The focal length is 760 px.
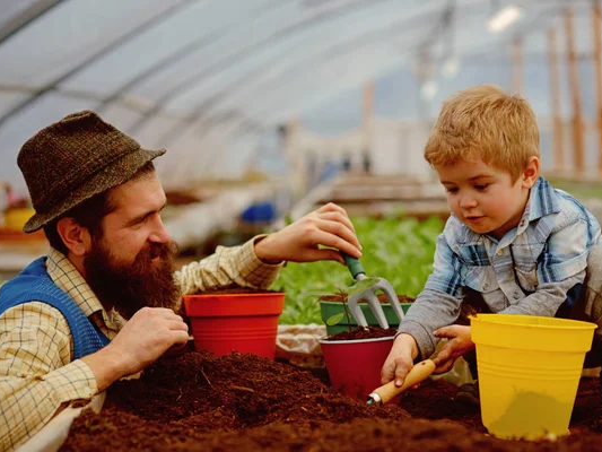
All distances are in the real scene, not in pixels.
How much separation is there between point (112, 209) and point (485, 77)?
2723 centimetres

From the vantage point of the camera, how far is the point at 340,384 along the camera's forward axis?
2293mm

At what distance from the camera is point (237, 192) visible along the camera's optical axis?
14.0 m

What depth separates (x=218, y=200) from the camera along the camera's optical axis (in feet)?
37.9

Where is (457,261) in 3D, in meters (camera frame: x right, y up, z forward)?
(0.49, -0.11, 2.38)

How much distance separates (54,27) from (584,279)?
514cm

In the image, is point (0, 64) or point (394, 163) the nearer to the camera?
point (0, 64)

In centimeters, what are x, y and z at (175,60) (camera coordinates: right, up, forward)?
(-161, 212, 981)

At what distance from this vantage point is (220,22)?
9.43 metres

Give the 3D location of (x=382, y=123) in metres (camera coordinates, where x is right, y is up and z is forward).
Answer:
(2.64, 3.32, 24.73)

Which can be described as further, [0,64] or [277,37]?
[277,37]

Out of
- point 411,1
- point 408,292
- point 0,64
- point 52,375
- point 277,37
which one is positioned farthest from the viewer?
point 411,1

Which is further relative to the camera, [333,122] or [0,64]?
[333,122]

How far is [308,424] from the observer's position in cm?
173

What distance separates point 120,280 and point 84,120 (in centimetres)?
49

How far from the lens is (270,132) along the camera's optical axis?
28.6 metres

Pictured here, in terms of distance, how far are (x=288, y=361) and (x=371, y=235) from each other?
6.37 ft

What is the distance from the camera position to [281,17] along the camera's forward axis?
11172 millimetres

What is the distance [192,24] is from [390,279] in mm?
6261

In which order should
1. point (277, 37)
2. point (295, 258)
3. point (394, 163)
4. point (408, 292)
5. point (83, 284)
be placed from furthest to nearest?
1. point (394, 163)
2. point (277, 37)
3. point (408, 292)
4. point (295, 258)
5. point (83, 284)

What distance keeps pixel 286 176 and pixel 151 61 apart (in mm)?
15512

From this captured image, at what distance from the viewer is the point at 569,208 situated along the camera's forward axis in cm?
220

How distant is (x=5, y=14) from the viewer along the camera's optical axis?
5.19 m
